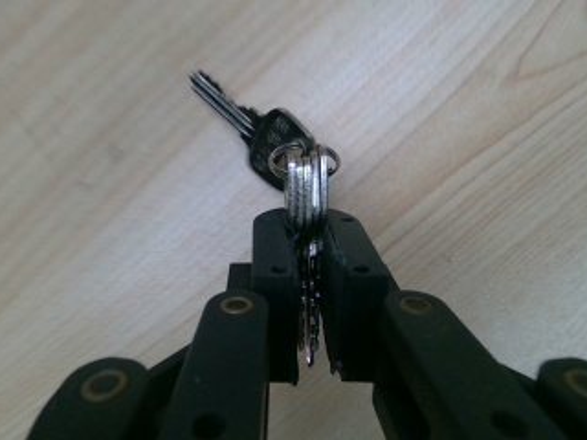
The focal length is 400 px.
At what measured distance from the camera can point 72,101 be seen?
138 mm

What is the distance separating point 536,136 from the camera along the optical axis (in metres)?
0.130

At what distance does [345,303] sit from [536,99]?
99 millimetres

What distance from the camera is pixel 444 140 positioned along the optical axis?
131 mm

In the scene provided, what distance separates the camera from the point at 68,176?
0.449 feet

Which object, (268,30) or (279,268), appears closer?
(279,268)

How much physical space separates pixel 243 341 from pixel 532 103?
120mm

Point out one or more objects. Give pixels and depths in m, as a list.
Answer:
- table [57,138]: 0.138 m

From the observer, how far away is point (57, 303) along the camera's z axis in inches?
5.34

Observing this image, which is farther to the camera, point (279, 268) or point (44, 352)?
point (44, 352)

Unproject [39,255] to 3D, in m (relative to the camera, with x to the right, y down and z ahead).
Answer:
(-0.092, 0.013, 0.137)

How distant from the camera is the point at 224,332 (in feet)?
0.213

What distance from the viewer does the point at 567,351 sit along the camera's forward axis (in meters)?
0.127

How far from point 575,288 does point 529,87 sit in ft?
0.210

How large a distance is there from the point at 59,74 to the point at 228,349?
131mm

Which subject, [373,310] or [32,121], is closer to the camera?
[373,310]

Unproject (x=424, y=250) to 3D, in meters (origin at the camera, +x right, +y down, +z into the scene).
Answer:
(0.041, 0.010, 0.130)

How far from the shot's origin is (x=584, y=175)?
129 mm
